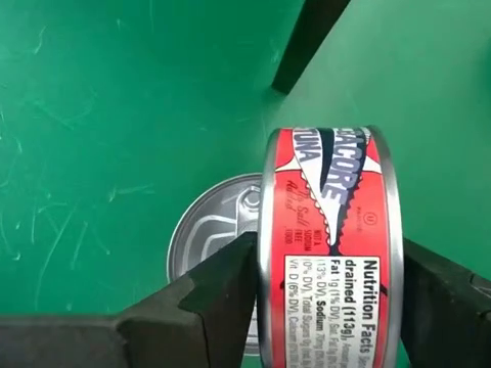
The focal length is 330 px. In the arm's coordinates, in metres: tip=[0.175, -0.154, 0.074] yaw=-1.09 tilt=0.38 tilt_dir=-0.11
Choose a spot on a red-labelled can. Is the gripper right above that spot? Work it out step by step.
Red-labelled can: at (329, 245)
Where the gripper would land: (320, 244)
Gap right in the image ≈ -0.008 m (as if seen from straight overhead; perspective puts the point's pixel right of the landing spot)
Gap up in the image ≈ 0.006 m
Image right, in the arm's axes = (cos(yaw), sin(yaw)) = (cos(-1.09), sin(-1.09)) = (0.462, -0.887)
Image up, in the arm's axes = (-sin(yaw), cos(yaw)) = (0.887, 0.462)
Move = gap right * image right + gap up * image up = -0.008 * (0.462, -0.887) + 0.006 * (0.887, 0.462) = (0.002, 0.010) m
New position = tip + move = (0.175, -0.154) + (0.002, 0.010) = (0.177, -0.144) m
Distance to move = sqrt(0.002^2 + 0.010^2) = 0.010 m
Lined up (within 0.02 m)? 0.010 < 0.02, so yes
